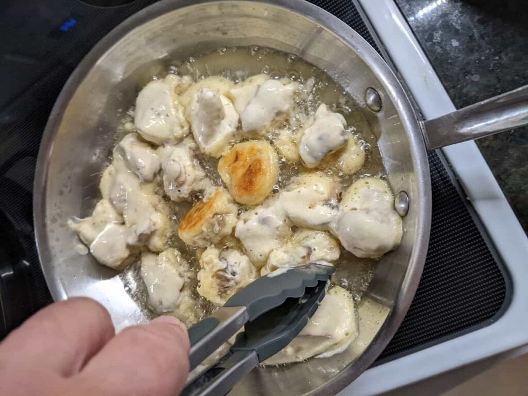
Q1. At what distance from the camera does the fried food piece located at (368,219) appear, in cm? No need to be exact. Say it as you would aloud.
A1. forty-eight centimetres

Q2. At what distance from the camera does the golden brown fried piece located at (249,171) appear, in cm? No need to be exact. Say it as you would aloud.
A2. fifty-one centimetres

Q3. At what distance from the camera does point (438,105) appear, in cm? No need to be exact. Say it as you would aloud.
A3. fifty centimetres

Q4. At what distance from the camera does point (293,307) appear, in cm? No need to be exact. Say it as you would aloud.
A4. forty-six centimetres

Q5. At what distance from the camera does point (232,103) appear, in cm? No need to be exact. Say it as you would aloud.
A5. fifty-four centimetres

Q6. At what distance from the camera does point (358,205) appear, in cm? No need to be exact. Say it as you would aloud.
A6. forty-nine centimetres

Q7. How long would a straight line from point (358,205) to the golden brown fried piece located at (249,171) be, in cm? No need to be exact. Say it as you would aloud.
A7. nine centimetres

